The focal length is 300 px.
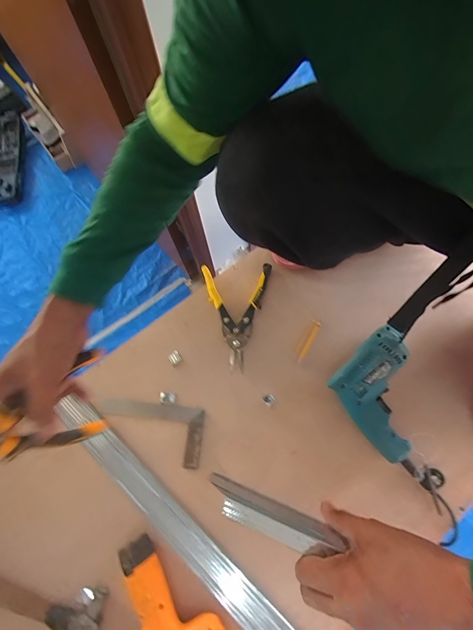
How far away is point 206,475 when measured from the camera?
517 mm

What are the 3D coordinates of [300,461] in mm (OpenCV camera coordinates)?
(115, 262, 533)

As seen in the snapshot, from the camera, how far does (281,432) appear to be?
54.9 cm

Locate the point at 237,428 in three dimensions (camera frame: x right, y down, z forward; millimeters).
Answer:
(2, 209, 547)

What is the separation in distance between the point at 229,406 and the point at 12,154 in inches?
78.85

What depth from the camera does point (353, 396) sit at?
511mm

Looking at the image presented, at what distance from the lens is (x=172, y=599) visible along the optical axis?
0.440 metres

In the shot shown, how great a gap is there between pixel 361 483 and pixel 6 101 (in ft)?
8.010

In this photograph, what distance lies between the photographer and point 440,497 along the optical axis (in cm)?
48.2

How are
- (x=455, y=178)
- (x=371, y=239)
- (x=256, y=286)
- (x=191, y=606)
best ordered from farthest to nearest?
1. (x=256, y=286)
2. (x=191, y=606)
3. (x=371, y=239)
4. (x=455, y=178)

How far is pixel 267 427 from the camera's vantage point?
0.550 metres

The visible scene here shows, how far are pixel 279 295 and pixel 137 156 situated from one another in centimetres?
36.4

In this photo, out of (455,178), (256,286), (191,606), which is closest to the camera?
(455,178)

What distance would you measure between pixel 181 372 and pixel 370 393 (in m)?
0.344

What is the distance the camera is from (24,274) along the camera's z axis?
1456 mm

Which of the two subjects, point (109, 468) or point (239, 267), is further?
point (239, 267)

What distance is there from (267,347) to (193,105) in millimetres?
414

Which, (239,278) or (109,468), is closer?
(109,468)

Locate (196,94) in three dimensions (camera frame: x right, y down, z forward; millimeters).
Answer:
(-36, -197, 265)

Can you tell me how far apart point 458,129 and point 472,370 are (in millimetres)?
509

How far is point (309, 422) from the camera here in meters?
0.555

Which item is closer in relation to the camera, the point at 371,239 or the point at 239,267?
the point at 371,239

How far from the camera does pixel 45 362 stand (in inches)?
12.65
